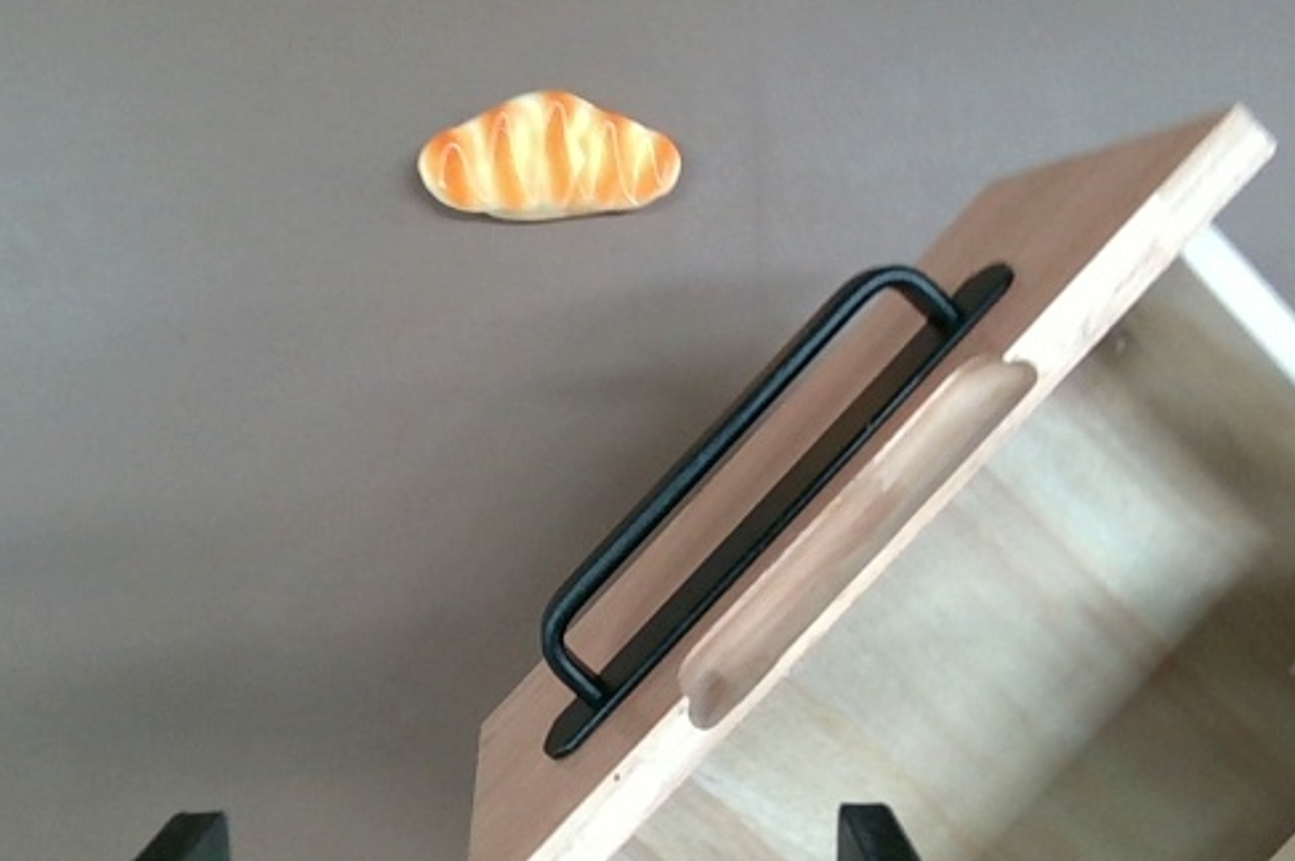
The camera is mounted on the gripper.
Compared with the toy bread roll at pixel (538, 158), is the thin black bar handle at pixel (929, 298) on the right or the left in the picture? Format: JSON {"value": "right"}
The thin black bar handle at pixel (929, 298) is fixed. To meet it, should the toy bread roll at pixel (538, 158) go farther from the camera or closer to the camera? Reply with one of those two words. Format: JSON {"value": "closer"}
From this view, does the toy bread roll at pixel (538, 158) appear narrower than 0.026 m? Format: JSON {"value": false}
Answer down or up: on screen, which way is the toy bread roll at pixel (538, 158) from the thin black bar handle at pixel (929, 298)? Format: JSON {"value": "up"}
